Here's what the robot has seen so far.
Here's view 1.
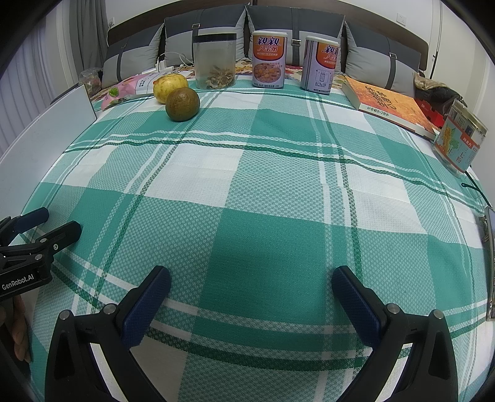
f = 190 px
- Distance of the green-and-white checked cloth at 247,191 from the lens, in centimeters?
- 15.0 centimeters
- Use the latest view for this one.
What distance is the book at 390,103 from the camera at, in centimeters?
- 26.7 centimeters
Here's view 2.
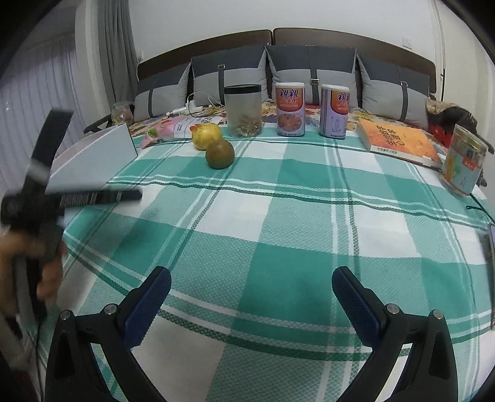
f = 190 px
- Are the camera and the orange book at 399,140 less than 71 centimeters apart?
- yes
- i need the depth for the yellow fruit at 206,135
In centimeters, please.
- 35.0 centimeters
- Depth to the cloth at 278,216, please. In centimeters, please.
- 21.4 centimeters
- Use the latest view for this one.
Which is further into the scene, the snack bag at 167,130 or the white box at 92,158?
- the snack bag
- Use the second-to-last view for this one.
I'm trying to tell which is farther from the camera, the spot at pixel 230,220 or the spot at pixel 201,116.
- the spot at pixel 201,116
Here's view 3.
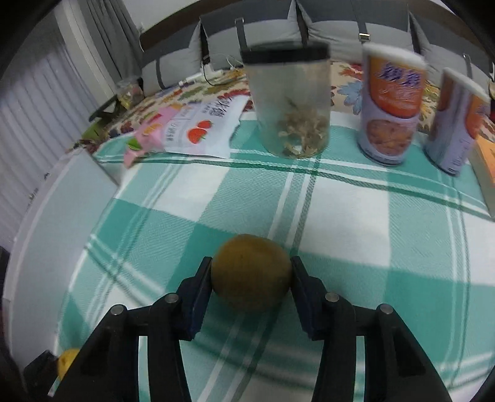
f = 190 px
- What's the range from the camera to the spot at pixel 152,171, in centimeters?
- 26.1 centimeters
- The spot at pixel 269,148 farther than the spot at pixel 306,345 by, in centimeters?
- 11.2 centimeters
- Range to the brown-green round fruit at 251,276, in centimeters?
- 10.0 centimeters
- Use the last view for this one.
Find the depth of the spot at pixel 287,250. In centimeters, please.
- 14.3 centimeters
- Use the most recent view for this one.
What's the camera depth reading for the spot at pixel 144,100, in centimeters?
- 101.8 centimeters
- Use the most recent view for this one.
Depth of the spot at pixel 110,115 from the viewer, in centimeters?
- 103.9 centimeters
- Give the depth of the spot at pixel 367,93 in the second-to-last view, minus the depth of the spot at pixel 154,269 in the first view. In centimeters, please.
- 76.0 centimeters
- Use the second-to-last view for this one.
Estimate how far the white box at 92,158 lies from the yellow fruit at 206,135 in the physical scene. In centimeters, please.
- 25.8 centimeters
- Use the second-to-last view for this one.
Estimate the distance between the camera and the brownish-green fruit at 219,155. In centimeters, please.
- 28.9 centimeters
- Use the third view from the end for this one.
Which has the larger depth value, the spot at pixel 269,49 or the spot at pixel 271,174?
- the spot at pixel 269,49
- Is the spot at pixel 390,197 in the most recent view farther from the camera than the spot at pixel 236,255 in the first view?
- yes
